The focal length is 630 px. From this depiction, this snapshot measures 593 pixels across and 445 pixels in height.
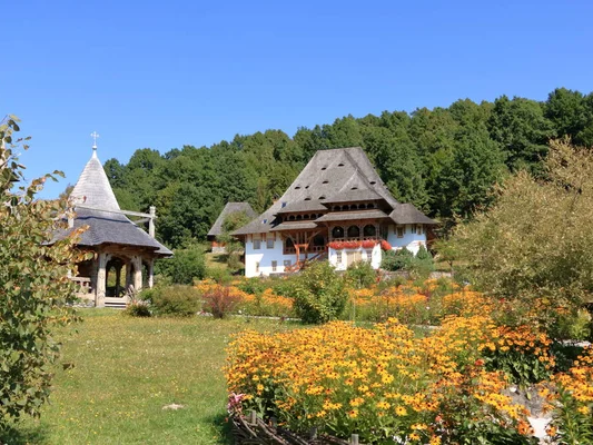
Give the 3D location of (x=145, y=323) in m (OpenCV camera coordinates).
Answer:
(-4.91, 3.27, 20.46)

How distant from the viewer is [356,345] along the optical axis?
7.36 meters

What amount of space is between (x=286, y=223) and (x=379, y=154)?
789 inches

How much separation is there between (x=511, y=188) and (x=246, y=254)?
35.6 meters

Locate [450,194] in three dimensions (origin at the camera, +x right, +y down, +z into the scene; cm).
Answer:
(1371, -253, 5638)

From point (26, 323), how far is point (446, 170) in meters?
53.9

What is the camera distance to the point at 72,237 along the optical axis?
583 centimetres

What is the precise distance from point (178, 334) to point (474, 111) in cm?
6791

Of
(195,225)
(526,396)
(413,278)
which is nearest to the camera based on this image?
(526,396)

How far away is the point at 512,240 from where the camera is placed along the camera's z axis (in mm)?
11245

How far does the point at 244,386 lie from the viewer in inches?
315

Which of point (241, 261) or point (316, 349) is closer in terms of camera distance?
point (316, 349)

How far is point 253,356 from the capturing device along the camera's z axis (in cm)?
799

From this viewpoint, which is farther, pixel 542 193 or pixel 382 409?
pixel 542 193

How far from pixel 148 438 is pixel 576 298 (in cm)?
744

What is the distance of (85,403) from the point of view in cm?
1019

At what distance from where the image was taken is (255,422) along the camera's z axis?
7319mm

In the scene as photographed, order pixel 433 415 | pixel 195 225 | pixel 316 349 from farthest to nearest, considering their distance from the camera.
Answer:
pixel 195 225 → pixel 316 349 → pixel 433 415

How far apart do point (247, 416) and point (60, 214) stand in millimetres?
3349

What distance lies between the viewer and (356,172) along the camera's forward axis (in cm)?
4889

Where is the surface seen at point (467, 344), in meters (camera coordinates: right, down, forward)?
(2.51, 1.79, 9.26)

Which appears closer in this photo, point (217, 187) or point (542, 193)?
point (542, 193)

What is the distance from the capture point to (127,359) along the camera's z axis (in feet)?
44.8
